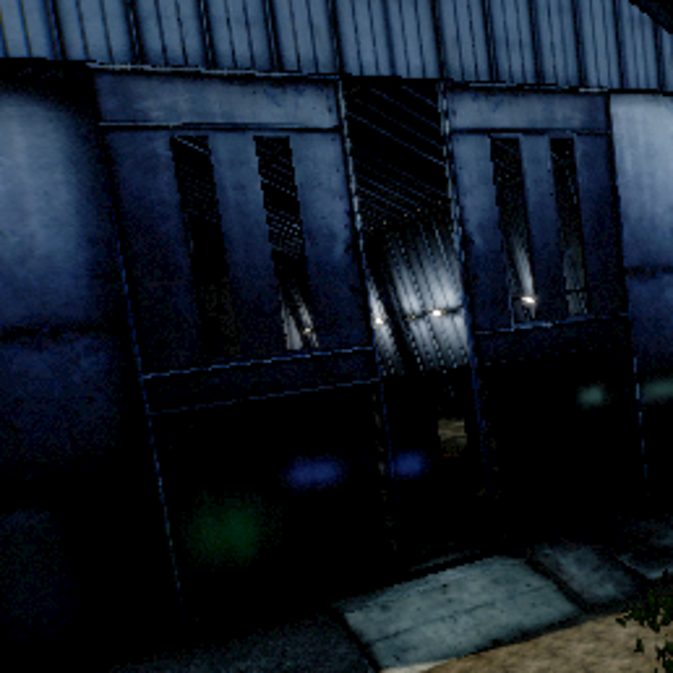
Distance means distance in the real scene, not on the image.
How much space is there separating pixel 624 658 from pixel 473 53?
1330 cm

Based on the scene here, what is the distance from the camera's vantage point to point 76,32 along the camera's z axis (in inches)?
648

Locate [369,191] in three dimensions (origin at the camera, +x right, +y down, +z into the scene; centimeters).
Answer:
(199, -703, 4287)

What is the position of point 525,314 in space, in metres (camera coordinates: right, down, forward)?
(8.78, -1.00, 37.56)

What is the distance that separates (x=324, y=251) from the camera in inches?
693

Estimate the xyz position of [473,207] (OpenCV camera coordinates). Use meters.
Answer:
(3.16, -2.85, 18.78)

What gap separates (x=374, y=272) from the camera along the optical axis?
50156mm

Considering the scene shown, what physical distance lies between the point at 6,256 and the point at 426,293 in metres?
31.4

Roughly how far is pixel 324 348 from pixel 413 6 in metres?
7.59

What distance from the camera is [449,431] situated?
40913 mm

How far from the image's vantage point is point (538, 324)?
19182 millimetres

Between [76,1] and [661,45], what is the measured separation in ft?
44.4

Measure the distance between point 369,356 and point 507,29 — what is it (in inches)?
324

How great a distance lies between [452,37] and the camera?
1897cm

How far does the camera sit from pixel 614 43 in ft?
67.2

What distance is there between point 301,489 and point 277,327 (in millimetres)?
3282

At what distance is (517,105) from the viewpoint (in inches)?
759

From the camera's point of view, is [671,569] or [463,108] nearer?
[671,569]

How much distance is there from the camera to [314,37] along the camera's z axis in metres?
17.9
